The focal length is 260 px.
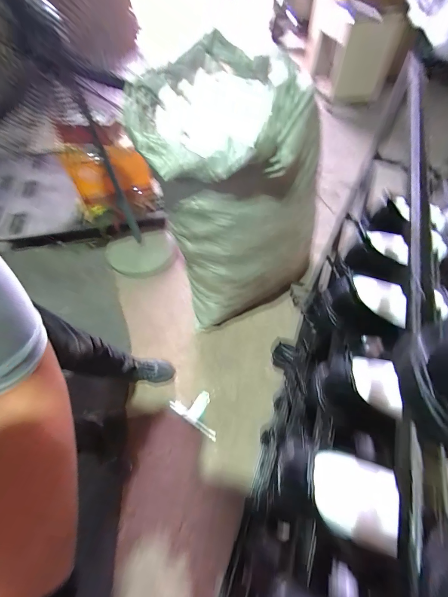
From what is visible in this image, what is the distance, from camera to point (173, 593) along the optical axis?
0.90m

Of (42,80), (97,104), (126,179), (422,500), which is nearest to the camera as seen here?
(422,500)

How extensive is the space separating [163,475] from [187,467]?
0.11 m

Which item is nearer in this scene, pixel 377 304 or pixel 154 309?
pixel 377 304

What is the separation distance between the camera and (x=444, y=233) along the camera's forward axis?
53.2 centimetres

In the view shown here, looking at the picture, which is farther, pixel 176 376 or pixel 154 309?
pixel 154 309

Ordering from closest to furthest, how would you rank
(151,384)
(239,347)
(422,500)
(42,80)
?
(422,500), (42,80), (151,384), (239,347)

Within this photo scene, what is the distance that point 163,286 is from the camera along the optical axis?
1577 millimetres

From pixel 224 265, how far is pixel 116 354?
22.71 inches

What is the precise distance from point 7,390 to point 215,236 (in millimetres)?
866

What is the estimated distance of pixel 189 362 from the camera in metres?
1.37

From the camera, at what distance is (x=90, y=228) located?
1.79 meters

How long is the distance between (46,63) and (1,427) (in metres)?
1.06

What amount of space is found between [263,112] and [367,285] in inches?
42.15

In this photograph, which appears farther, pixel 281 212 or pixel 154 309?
pixel 154 309

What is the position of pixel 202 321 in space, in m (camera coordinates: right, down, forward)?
(-0.112, 0.119, 1.384)

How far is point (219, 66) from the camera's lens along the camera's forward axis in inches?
41.38

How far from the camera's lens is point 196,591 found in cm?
90.2

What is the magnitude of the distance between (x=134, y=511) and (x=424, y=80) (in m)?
1.66

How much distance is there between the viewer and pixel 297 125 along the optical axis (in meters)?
0.90

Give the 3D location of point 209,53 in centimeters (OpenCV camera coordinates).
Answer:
(-5.7, -94.9, 102.0)

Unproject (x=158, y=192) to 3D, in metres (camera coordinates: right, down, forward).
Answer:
(-0.481, -0.782, 1.944)

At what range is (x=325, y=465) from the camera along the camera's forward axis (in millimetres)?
275
